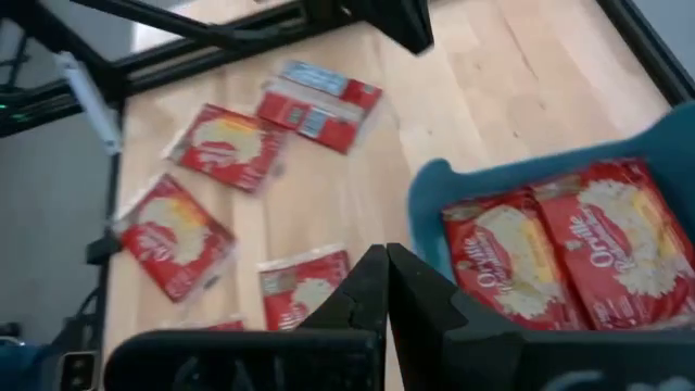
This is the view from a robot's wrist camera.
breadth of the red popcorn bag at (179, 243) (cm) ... 10
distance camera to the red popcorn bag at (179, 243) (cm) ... 45
